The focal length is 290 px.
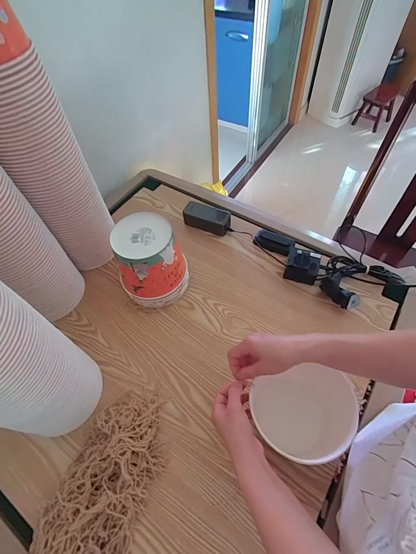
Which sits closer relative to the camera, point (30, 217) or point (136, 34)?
point (30, 217)

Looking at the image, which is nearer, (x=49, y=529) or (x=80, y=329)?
(x=49, y=529)

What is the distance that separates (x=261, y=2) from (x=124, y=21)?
119.2cm

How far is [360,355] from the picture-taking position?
0.404 m

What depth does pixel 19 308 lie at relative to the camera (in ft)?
1.360

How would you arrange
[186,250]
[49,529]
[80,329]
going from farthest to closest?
[186,250], [80,329], [49,529]

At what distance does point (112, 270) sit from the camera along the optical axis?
781 millimetres

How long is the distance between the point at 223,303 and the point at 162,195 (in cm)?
43.4

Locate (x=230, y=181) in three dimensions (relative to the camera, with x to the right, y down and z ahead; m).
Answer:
(0.171, -0.729, 2.232)

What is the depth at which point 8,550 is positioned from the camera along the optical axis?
483mm

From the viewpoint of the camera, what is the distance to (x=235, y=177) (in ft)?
7.366

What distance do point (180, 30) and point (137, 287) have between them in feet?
3.362

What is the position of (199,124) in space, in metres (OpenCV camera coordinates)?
(-0.043, -0.771, 1.482)

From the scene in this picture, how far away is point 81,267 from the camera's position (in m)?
0.765

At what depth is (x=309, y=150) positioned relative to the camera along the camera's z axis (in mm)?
2292

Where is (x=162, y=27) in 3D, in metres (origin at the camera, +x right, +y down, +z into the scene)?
(-0.168, -0.919, 1.079)

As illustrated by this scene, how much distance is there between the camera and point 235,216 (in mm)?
863

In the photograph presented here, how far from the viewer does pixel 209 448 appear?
0.545 m

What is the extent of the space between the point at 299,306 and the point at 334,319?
82 mm

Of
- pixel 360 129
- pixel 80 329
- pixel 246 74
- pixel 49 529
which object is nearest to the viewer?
pixel 49 529

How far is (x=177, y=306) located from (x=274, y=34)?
1930 mm

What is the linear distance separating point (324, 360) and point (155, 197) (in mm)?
715

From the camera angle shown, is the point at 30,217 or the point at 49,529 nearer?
the point at 49,529
